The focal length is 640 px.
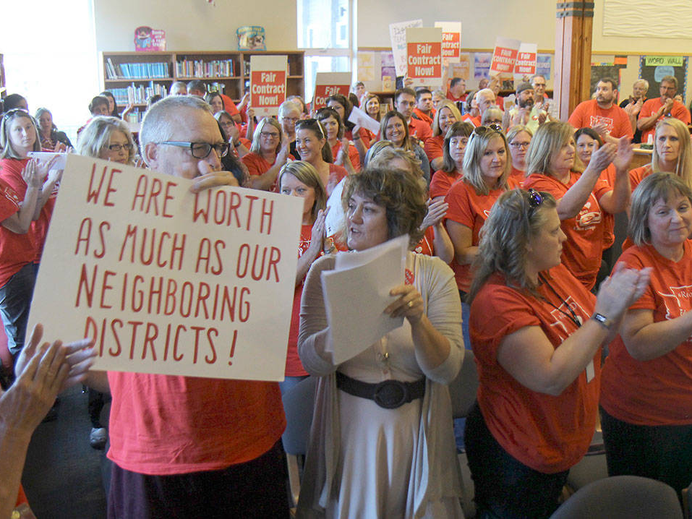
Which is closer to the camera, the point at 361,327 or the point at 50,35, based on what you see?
the point at 361,327

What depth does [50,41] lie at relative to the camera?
35.3 ft

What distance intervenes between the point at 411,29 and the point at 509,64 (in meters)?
2.81

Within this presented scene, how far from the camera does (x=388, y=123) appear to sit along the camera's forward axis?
5.45m

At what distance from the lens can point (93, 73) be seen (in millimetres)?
11097

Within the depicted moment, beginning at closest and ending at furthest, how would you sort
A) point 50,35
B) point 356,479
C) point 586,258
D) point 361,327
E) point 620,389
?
1. point 361,327
2. point 356,479
3. point 620,389
4. point 586,258
5. point 50,35

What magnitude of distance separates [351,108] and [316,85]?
25.1 inches

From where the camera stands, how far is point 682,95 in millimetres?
14199

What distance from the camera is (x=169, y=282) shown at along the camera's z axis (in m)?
1.26

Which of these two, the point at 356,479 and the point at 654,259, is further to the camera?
the point at 654,259

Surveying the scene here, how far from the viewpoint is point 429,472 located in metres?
1.65

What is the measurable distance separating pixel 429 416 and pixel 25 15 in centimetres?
1114

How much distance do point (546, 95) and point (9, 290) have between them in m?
11.8

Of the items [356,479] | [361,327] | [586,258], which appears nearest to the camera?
[361,327]

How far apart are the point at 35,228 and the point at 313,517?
8.40 ft

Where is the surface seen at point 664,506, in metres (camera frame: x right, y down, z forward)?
(0.77, 0.59, 1.52)

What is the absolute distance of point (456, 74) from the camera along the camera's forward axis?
1316 cm

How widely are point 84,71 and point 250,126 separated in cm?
552

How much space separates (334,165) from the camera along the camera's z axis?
4149mm

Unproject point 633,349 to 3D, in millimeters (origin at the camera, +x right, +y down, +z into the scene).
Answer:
(911, 285, 1999)

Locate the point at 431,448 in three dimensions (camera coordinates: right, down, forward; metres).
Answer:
(0.22, 0.49, 1.66)

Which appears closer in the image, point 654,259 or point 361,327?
point 361,327

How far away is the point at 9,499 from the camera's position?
1.15 m
